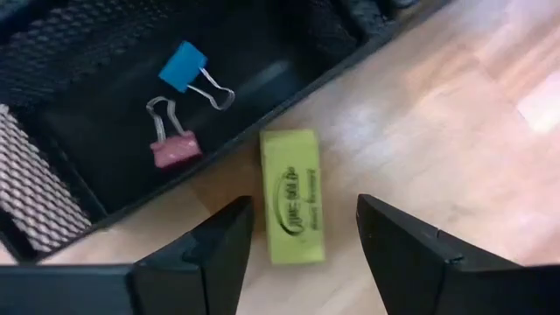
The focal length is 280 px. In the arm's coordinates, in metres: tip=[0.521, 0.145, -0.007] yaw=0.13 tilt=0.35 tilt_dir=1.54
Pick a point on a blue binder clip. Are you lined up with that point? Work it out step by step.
Blue binder clip: pixel (185, 66)
Going straight down, the gripper lands at: (308, 209)
Gap right in the picture ≈ -0.045 m
Gap up in the picture ≈ 0.052 m
Picture right, in the arm's axes = (cos(yaw), sin(yaw)) = (cos(0.13), sin(0.13)) = (0.992, 0.130)
Picture up, in the arm's axes = (-sin(yaw), cos(yaw)) = (-0.130, 0.992)
Move = gap right * picture right + gap up * picture up = -0.045 * (0.992, 0.130) + 0.052 * (-0.130, 0.992) = (-0.051, 0.046) m
Goal = tip + move = (0.521, 0.145) + (-0.051, 0.046) = (0.470, 0.191) m
Length of the move = sqrt((-0.051)^2 + 0.046^2) = 0.069 m
Lined up (within 0.02 m)? 0.069 >= 0.02, so no
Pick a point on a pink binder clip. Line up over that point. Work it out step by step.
Pink binder clip: pixel (172, 151)
Going straight down, the gripper lands at: (308, 209)
Gap right in the picture ≈ -0.049 m
Gap up in the picture ≈ 0.023 m
Picture right, in the arm's axes = (cos(yaw), sin(yaw)) = (cos(0.13), sin(0.13)) = (0.992, 0.130)
Picture up, in the arm's axes = (-sin(yaw), cos(yaw)) = (-0.130, 0.992)
Move = gap right * picture right + gap up * picture up = -0.049 * (0.992, 0.130) + 0.023 * (-0.130, 0.992) = (-0.052, 0.016) m
Goal = tip + move = (0.521, 0.145) + (-0.052, 0.016) = (0.469, 0.161) m
Length of the move = sqrt((-0.052)^2 + 0.016^2) = 0.054 m
Lined up before moving (within 0.02 m)? 0.054 >= 0.02, so no
